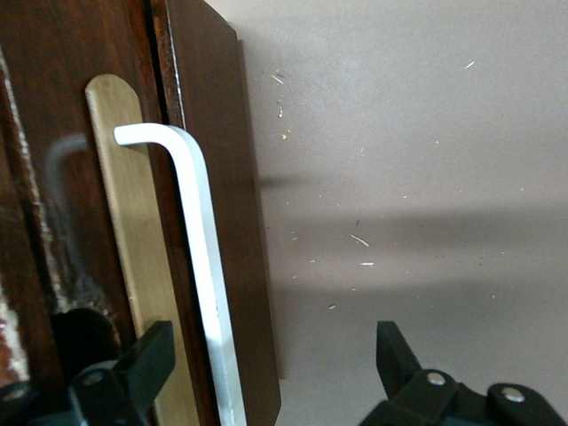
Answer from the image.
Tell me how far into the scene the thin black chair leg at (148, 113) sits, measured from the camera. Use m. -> not in the image
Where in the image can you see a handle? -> (200, 257)
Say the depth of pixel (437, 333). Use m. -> 0.286
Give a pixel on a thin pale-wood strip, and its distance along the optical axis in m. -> (128, 222), 0.141 m
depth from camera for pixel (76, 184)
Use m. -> 0.120
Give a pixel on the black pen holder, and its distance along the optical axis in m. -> black pen holder not found
